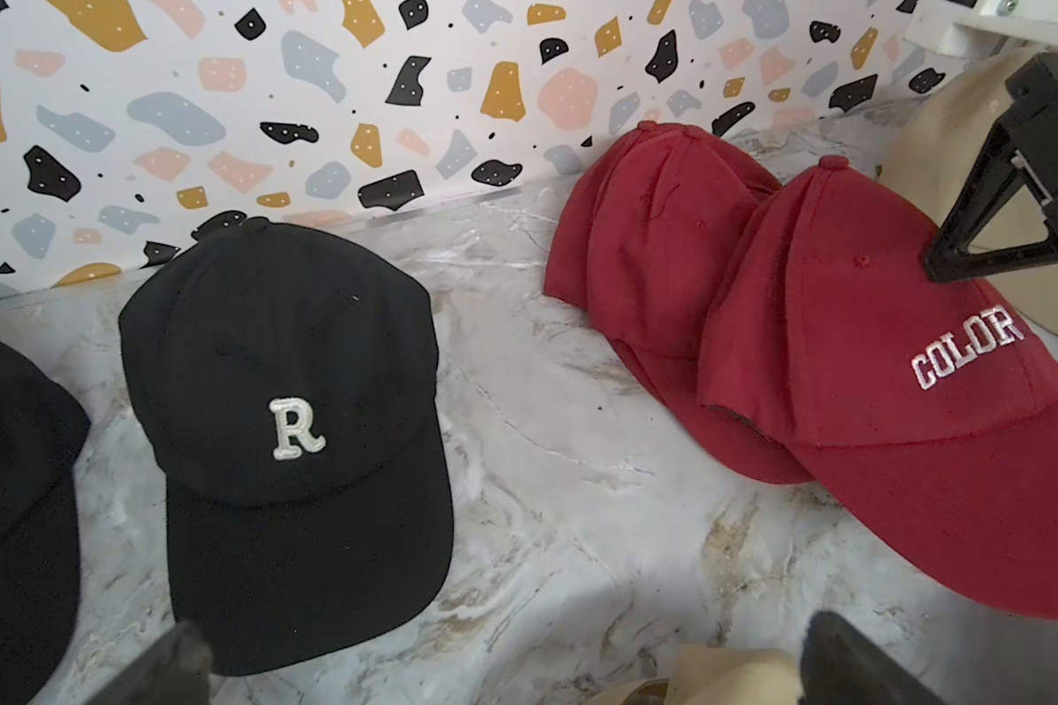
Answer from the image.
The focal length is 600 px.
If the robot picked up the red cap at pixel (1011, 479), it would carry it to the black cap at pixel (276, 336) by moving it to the left in the frame.
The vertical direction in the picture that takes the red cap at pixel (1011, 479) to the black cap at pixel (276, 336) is up.
